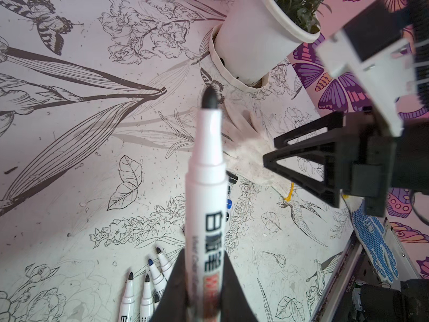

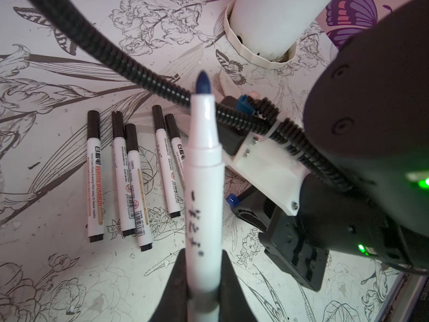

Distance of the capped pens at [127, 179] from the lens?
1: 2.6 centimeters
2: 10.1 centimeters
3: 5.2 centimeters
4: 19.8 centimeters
4

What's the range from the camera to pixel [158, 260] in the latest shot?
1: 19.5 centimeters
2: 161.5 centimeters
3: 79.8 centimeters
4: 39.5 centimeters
1

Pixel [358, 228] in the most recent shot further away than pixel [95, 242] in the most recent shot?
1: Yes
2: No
2

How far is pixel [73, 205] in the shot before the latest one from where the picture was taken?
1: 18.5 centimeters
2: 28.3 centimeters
1

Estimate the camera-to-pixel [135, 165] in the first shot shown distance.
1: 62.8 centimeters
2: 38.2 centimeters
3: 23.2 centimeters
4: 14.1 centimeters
3

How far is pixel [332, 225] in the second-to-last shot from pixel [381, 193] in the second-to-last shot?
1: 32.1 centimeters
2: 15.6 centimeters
1

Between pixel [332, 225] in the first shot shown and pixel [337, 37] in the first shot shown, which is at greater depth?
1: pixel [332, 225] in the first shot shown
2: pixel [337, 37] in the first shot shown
1

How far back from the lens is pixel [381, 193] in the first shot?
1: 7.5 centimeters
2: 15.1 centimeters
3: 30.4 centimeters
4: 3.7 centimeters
2

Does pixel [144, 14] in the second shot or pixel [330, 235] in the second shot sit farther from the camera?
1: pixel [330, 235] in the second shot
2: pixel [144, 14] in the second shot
2

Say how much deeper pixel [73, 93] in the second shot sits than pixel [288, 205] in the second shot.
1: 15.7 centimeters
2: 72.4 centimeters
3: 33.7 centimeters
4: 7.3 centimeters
4

